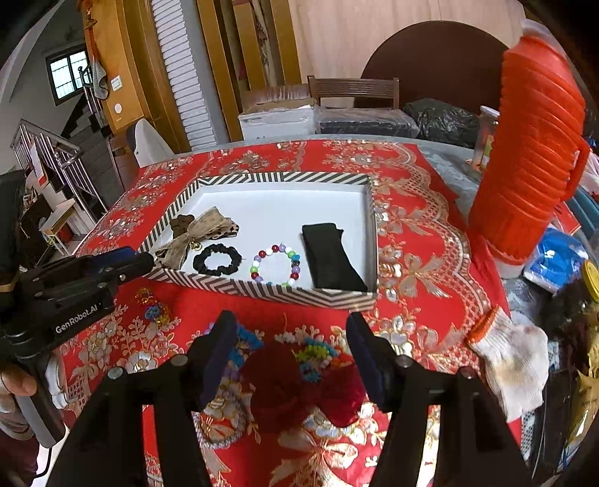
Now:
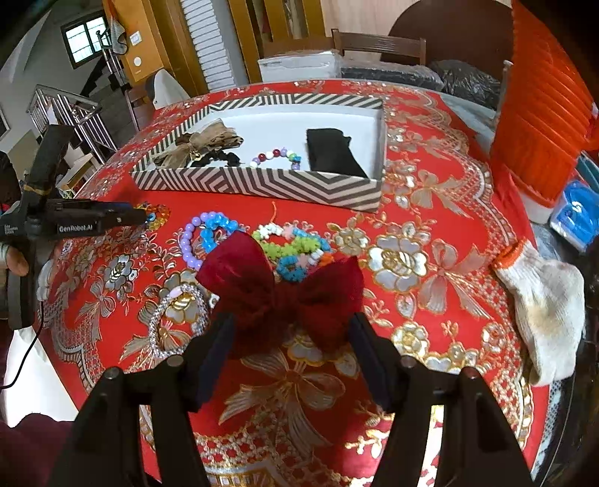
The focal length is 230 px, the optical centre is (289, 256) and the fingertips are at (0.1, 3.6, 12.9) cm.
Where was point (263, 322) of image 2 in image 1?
[292, 410]
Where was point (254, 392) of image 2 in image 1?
[292, 463]
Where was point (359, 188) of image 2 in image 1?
[357, 299]
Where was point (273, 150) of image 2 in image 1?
[272, 246]
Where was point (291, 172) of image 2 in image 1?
[298, 289]
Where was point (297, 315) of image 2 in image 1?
[319, 405]
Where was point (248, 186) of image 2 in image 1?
[258, 294]
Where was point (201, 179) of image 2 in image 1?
[211, 284]
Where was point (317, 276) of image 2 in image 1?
[331, 378]
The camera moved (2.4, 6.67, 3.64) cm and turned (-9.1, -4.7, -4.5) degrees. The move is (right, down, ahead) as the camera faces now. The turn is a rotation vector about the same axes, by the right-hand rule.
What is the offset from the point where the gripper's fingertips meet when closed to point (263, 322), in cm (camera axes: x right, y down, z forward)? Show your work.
In image 1: (292, 410)
Lens distortion: too large to triangulate
Depth ≈ 13.7 cm
Right of the camera ≈ -1.6 cm
Down from the camera ≈ 4.1 cm
Offset = (right, down, depth) - fingertips = (-1.6, 4.1, 13.7) - (0.1, 3.6, 12.9) = (-1.7, 0.5, 0.8) cm
If I closed now, would that point be between the fingertips? maybe
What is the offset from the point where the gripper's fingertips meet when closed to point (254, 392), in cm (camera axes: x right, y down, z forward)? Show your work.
In image 1: (292, 463)
Lens distortion: large, but it has little effect on this depth
Without the rotation = (292, 463) rotated by (9.1, 4.7, 4.5) degrees = (296, 405)
Parallax in x = 296 - 254 = 42 px
Pixels from centre = 296 - 289 = 7 px
Depth = (focal length × move right - pixels from centre × move ahead) / parallax = (230 × 2.4 - 7 × 3.64) / 42 = (552 - 25.48) / 42 = 526.52 / 42 = 12.5 cm
Right of the camera ≈ -2.2 cm
Down from the camera ≈ 8.6 cm
Offset = (right, down, depth) - fingertips = (-2.2, 8.6, 12.5) - (0.1, 3.6, 12.9) = (-2.3, 5.0, -0.4) cm
If I closed now, would that point be between the fingertips? no
